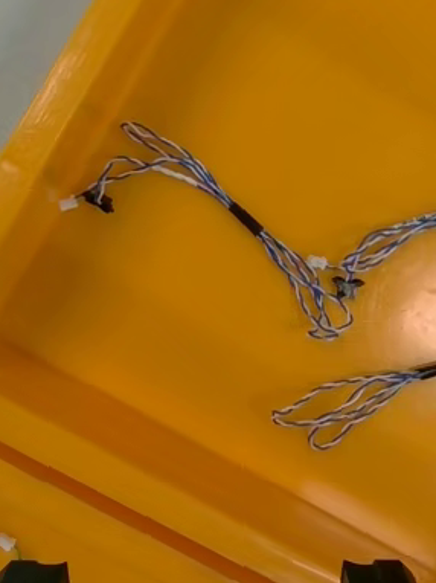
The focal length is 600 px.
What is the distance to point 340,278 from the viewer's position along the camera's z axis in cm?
30.0

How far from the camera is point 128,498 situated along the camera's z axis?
0.757 ft

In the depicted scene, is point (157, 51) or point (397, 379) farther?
point (397, 379)

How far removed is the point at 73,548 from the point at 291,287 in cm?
16.7

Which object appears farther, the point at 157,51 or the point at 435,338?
the point at 435,338

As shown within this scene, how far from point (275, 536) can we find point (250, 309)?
0.344ft

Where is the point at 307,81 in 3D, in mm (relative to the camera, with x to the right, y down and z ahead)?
(44, -103, 295)

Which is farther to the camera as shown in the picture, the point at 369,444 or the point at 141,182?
the point at 369,444

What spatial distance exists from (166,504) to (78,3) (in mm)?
228

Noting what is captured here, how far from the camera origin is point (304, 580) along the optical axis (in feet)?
0.79

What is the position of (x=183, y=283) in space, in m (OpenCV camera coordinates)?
(-0.017, -0.004, 0.292)

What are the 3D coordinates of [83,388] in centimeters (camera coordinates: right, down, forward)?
(-6.4, 4.6, 28.6)

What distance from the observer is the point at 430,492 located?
31.6cm

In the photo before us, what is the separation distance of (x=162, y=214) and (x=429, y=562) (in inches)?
9.00

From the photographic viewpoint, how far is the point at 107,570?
0.969ft

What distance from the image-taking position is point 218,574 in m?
0.24

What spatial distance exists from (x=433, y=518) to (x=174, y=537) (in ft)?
0.51

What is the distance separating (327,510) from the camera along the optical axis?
30.9cm

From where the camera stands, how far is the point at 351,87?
0.977 ft

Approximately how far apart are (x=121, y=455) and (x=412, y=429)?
0.518 ft

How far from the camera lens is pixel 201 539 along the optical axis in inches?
9.27
